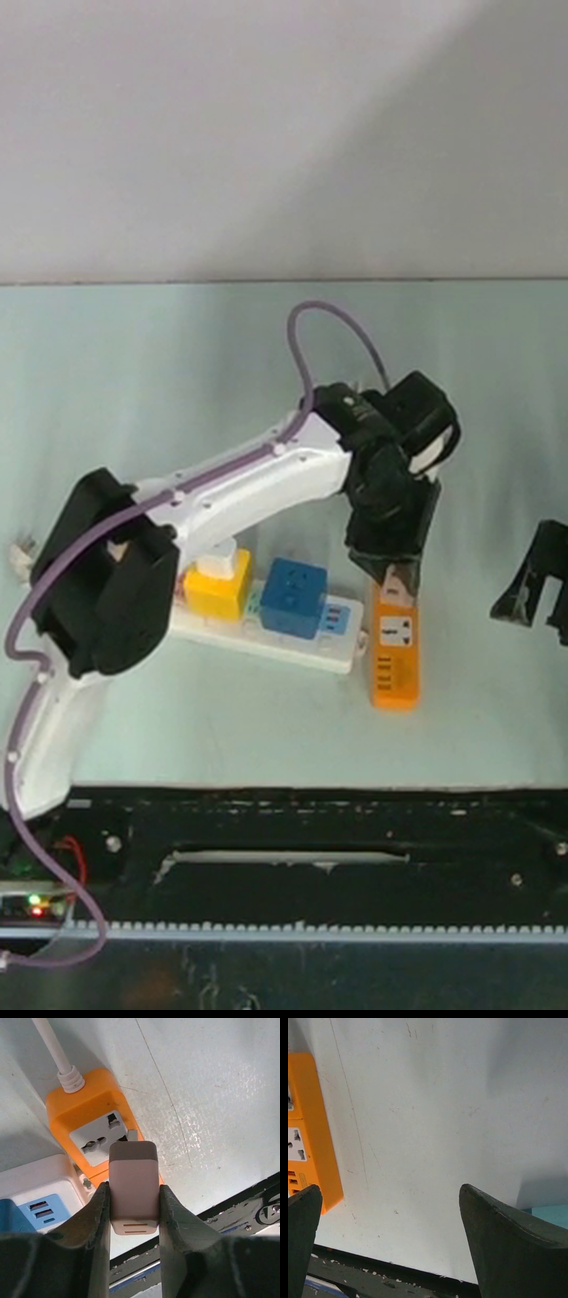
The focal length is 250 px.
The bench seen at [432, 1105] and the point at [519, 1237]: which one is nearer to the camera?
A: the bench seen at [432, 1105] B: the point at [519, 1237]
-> B
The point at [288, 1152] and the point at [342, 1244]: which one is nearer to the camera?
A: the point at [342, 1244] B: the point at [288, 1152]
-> B
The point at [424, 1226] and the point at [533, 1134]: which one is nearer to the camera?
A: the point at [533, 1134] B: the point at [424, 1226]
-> A
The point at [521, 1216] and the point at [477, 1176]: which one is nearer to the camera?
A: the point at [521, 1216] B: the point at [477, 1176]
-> A
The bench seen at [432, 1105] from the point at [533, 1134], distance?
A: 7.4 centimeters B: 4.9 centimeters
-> A
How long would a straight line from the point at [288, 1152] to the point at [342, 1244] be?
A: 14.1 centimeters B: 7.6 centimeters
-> A
